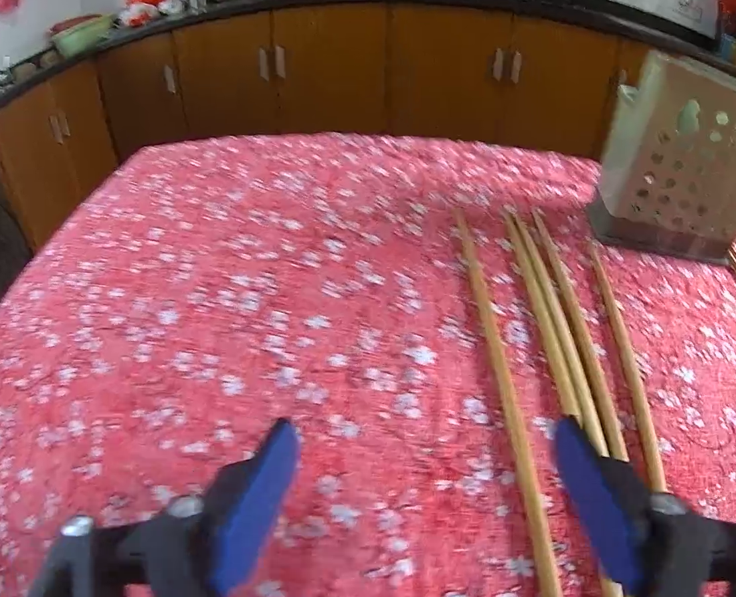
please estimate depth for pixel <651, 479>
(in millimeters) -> 131 mm.
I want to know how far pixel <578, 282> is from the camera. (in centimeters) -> 23 cm.
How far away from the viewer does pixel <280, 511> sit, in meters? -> 0.14 m.
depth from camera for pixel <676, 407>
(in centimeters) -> 16 cm.
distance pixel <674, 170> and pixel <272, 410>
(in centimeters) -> 28 cm.
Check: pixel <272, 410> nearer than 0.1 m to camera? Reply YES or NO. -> NO.
